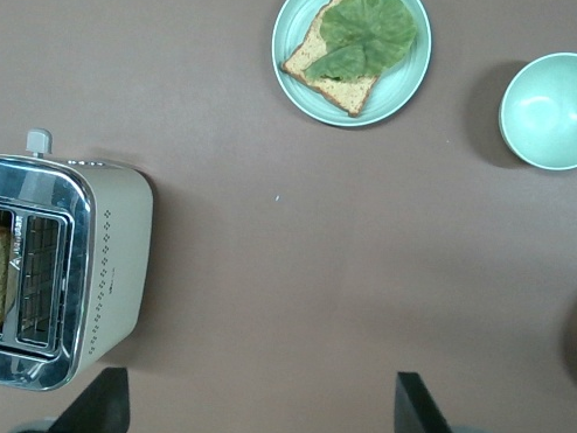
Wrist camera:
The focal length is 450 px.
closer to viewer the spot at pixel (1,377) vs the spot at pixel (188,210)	The spot at pixel (1,377)
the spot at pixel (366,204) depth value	60.6 centimetres
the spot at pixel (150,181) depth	63.1 centimetres
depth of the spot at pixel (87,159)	63.6 centimetres
